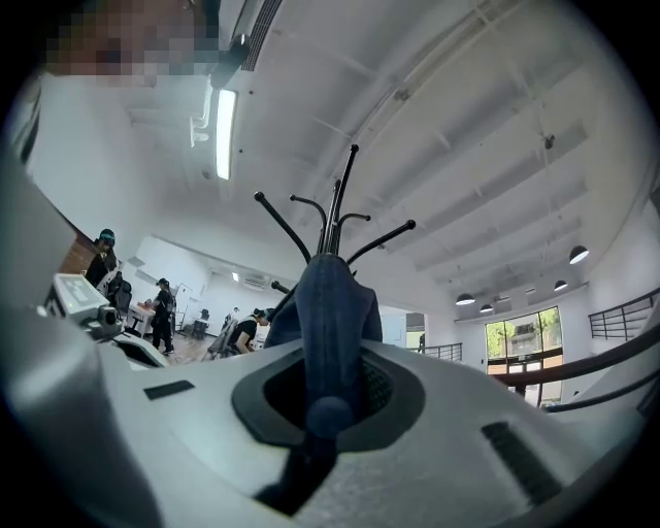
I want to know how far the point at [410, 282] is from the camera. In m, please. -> roughly 4.534 m
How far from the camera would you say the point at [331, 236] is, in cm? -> roughly 37.6 cm
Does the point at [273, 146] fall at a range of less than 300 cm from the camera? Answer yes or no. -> yes
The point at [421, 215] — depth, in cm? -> roughly 299.1 cm
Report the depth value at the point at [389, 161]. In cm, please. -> roughly 215.3 cm
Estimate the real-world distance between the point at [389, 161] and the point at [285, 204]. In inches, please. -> roughly 83.8 in
